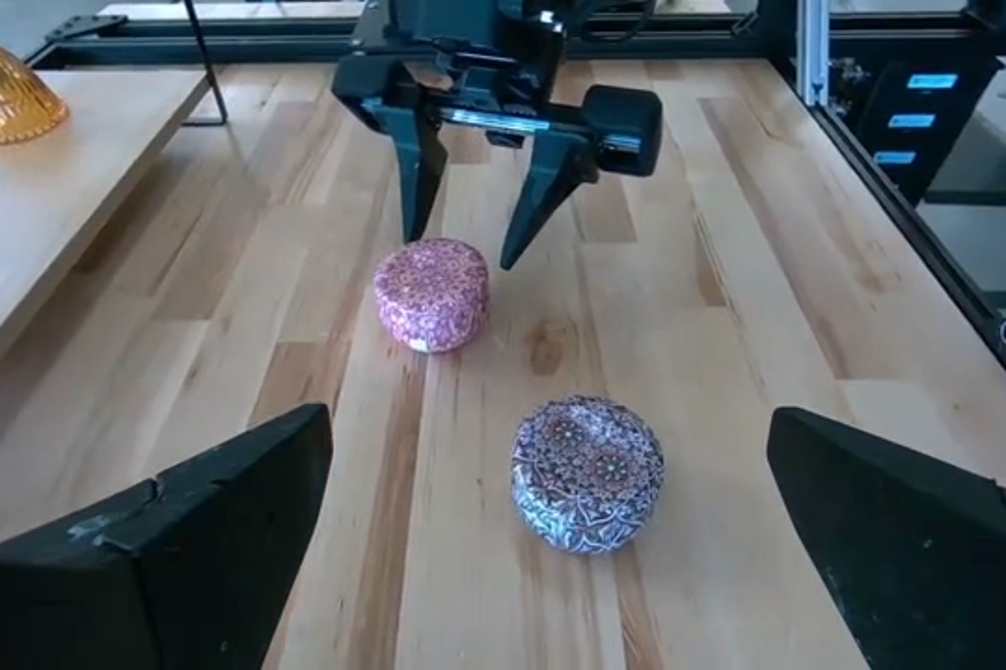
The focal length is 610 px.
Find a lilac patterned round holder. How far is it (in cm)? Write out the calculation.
Position in the image: (587, 458)
Edges: (575, 552), (597, 399)
Span in pixels = √((597 - 575)² + (552 - 399)²) = 155 px
Real span ≈ 6.5 cm
Depth = focal length · real span / span in pixels = 610 · 6.5 / 155 = 25.6 cm
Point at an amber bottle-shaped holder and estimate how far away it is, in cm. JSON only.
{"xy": [6, 105], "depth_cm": 41.6}
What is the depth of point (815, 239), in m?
0.414
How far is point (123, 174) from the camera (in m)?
0.392
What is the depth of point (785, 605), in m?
0.242
